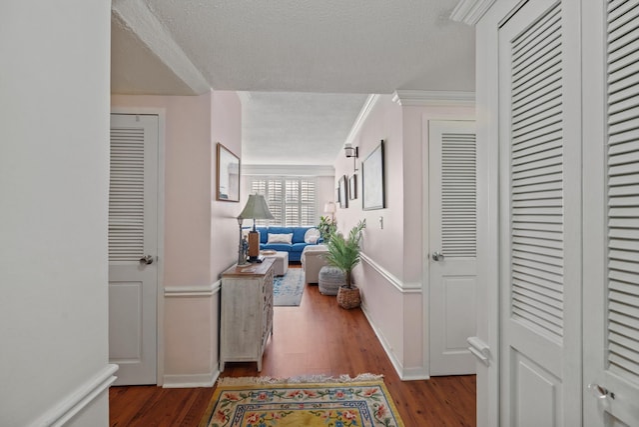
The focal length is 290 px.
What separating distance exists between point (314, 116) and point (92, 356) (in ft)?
11.3

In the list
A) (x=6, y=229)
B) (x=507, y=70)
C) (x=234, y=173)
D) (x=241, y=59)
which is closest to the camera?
(x=6, y=229)

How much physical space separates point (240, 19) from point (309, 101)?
1.90 metres

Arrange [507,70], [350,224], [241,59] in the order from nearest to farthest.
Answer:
1. [507,70]
2. [241,59]
3. [350,224]

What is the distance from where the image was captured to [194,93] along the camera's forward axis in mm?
2211

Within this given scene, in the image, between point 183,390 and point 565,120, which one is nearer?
point 565,120

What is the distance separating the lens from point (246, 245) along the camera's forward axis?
2.95m

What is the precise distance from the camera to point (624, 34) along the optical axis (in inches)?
26.9

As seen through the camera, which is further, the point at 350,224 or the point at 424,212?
the point at 350,224

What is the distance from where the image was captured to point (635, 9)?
26.0 inches

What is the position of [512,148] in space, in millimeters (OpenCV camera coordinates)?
(712, -239, 1068)

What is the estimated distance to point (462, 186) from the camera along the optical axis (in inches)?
94.2

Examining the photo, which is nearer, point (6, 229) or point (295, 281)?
point (6, 229)

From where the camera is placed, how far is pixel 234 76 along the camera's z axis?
2.03 metres

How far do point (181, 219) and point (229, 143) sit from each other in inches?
36.0

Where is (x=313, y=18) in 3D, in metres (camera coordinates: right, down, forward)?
(-0.03, -0.94, 1.40)

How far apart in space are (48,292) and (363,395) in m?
2.01

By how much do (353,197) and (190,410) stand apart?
346 cm

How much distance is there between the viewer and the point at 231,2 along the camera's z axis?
1.30m

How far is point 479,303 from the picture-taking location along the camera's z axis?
1.28m

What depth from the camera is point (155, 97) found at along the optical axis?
88.9 inches

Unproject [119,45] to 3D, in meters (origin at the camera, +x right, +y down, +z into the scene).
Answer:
(-1.08, -0.91, 1.57)

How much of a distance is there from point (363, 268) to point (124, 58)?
3250mm
